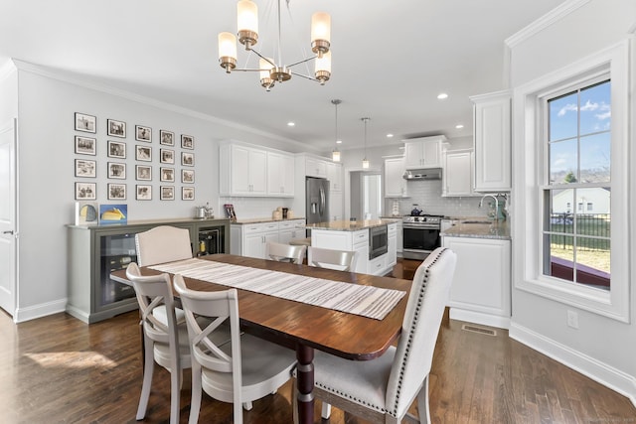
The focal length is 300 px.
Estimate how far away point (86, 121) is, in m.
3.471
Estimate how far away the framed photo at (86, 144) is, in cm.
346.9
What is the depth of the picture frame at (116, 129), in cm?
373.8
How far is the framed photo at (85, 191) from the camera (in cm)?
348.3
